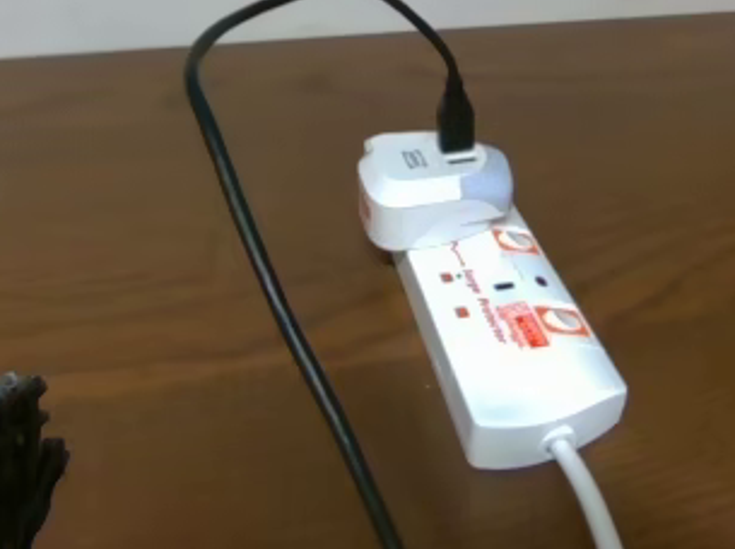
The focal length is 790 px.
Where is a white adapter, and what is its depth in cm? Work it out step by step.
Pixel: (434, 196)
Opposite edges: (360, 191), (512, 191)
Apparent size = 512 − 360 = 152 px
Physical size ≈ 6.9 cm
Depth = focal length × physical size / apparent size = 790 × 6.9 / 152 = 35.9 cm
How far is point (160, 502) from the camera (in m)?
0.269
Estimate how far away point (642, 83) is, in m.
0.568
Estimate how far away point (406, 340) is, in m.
0.339
